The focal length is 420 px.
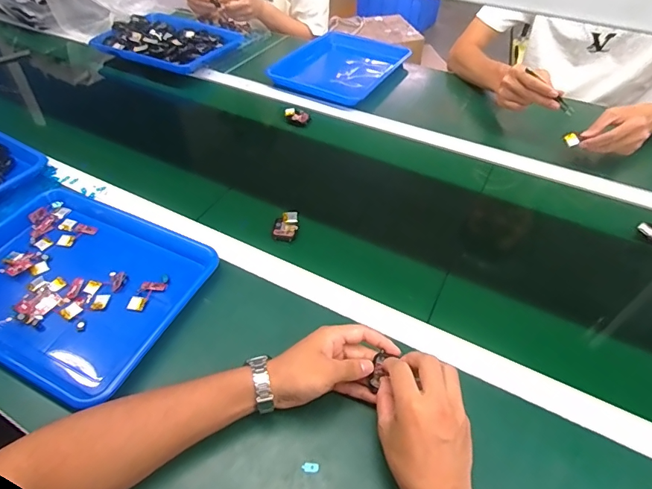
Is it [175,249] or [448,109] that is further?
[448,109]

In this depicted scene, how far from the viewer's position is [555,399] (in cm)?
47.8

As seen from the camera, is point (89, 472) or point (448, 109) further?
point (448, 109)

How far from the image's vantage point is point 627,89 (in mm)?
939

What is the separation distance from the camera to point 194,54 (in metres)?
0.958

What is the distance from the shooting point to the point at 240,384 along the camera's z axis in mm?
407

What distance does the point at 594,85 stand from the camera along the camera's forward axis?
0.958 metres

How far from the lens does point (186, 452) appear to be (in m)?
0.412

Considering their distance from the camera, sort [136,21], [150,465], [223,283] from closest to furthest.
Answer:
1. [150,465]
2. [223,283]
3. [136,21]

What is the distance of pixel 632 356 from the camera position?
0.529 m

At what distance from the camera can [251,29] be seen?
113.0 centimetres

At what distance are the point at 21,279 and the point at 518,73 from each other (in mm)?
856

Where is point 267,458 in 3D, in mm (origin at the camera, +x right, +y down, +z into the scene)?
(-60, 215, 418)

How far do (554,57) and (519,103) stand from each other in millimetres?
290

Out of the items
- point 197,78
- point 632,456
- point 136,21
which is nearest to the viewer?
point 632,456

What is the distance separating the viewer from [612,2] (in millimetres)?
265

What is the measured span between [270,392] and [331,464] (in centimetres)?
9.8

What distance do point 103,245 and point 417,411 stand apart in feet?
1.595

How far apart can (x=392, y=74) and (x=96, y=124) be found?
1006 mm

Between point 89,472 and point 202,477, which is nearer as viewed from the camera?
point 89,472

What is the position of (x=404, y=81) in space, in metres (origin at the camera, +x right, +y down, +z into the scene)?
(0.182, -0.382, 0.996)

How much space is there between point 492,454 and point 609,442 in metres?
0.118

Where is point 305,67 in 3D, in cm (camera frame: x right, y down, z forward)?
(-5.5, -44.4, 104.9)
